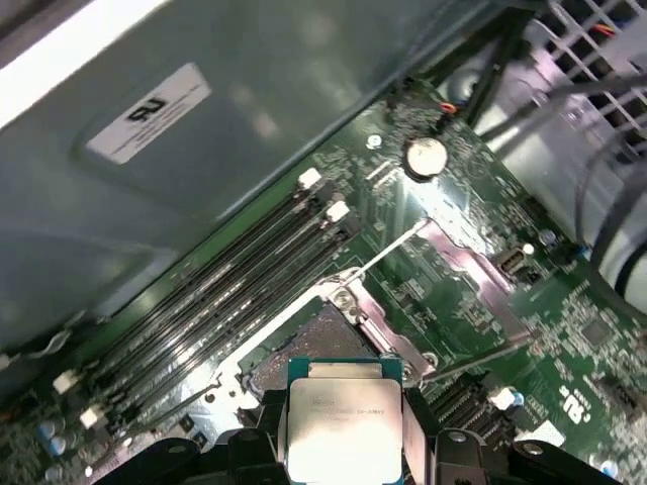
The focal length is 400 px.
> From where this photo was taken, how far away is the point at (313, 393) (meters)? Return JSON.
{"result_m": 0.152}
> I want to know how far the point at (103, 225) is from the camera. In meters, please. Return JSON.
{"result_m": 0.125}
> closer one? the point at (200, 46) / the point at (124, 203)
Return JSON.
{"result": "point at (200, 46)"}
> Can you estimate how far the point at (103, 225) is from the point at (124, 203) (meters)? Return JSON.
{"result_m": 0.011}
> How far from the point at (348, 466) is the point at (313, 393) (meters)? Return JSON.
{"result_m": 0.029}
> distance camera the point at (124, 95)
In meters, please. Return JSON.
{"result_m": 0.083}
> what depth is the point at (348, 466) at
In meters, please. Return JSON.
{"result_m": 0.148}
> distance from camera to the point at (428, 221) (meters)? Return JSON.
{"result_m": 0.204}
